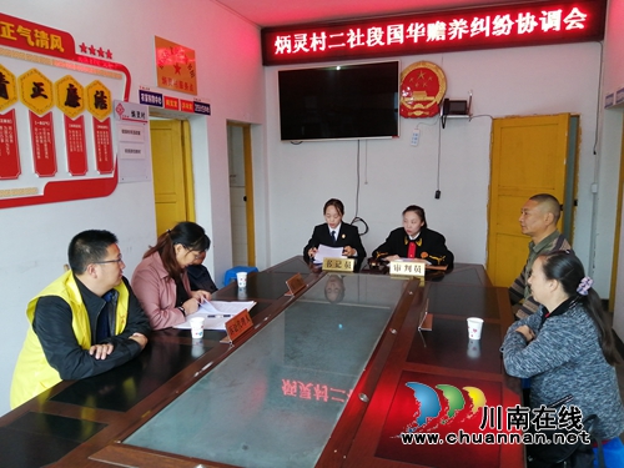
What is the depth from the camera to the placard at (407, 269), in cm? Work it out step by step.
Opposite edges: (389, 266), (425, 269)
Physical span parallel to the image plane ~ 25.5 cm
Span in the image = sqrt((425 - 389)**2 + (269 - 266)**2) = 36 px
Focal length ~ 470 px
Distance from the camera = focal length * physical span / span in the image = 470 * 25.5 / 36 = 332.9 cm
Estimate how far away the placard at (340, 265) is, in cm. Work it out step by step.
Opposite edges: (322, 263), (355, 265)
Physical span parallel to the image plane ~ 24.3 cm
Span in the image = sqrt((355 - 322)**2 + (265 - 263)**2) = 33 px
Distance from the camera = focal length * physical span / span in the image = 470 * 24.3 / 33 = 346.1 cm
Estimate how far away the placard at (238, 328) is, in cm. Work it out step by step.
Opposite edges: (220, 342), (250, 317)
Physical span parallel to the image plane ~ 18.7 cm
Span in the image = sqrt((250 - 220)**2 + (342 - 317)**2) = 39 px
Distance from the camera = focal length * physical span / span in the image = 470 * 18.7 / 39 = 225.4 cm
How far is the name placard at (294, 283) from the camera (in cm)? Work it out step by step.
Opposite edges: (285, 293), (304, 280)
Physical span parallel to the image plane ~ 14.3 cm
Span in the image = sqrt((304 - 285)**2 + (293 - 280)**2) = 23 px
Distance from the camera = focal length * physical span / span in the image = 470 * 14.3 / 23 = 292.2 cm
